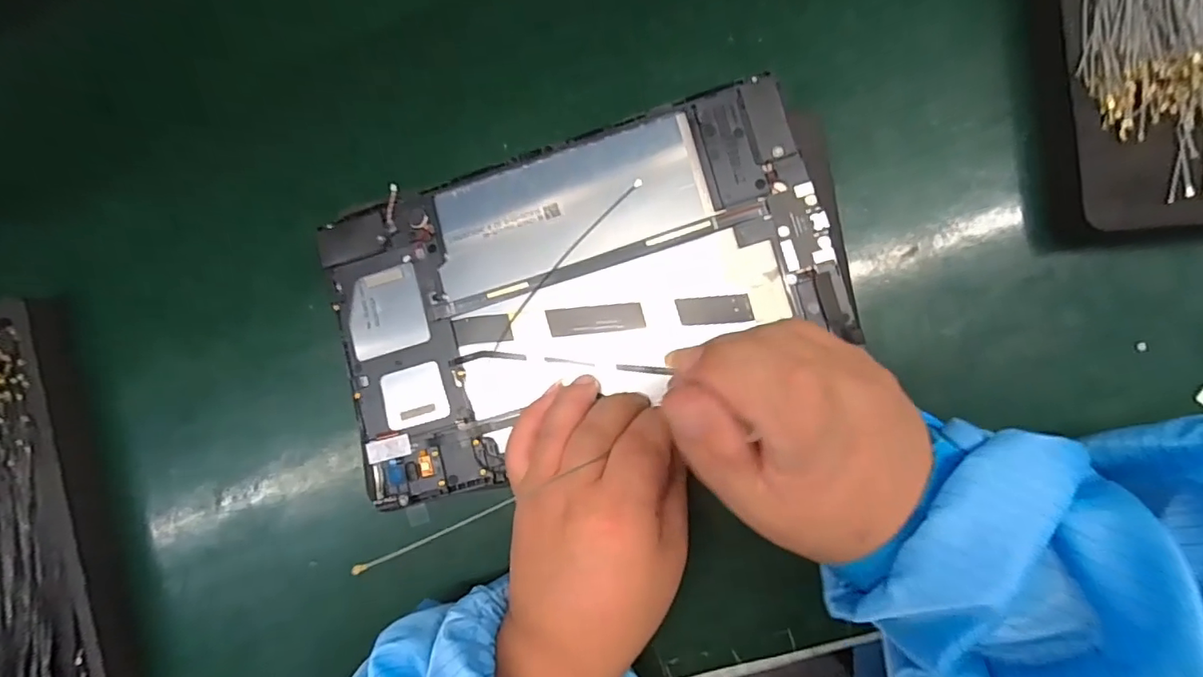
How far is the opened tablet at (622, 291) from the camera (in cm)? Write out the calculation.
Endpoints: (347, 368), (839, 214)
Real size ~ 24.5 cm
Size in the image = sqrt((839 - 347)**2 + (368 - 214)**2) = 516 px
Focal length ~ 540 px
Depth = focal length * real size / size in the image = 540 * 24.5 / 516 = 25.6 cm
